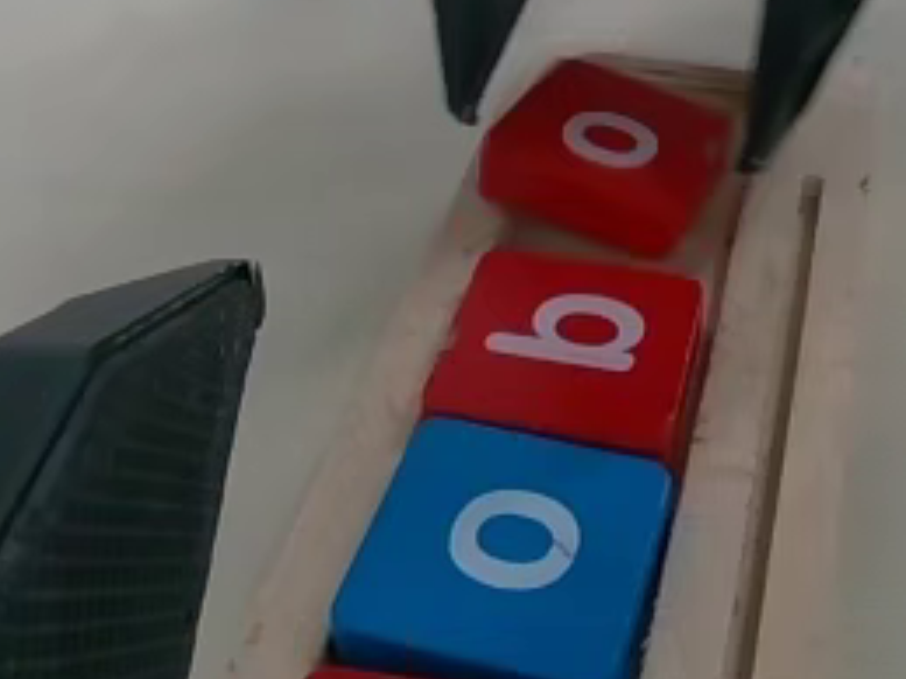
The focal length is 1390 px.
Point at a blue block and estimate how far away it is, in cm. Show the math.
Position in the image: (508, 558)
Endpoints: (367, 534), (648, 593)
Span in pixels = sqrt((648 - 367)**2 + (593 - 534)**2) = 287 px
True span ~ 2.9 cm
Depth = focal length * true span / span in pixels = 1390 * 2.9 / 287 = 14.0 cm
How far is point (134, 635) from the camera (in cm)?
7.7
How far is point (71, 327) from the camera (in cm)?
8.1
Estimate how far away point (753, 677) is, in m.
0.134
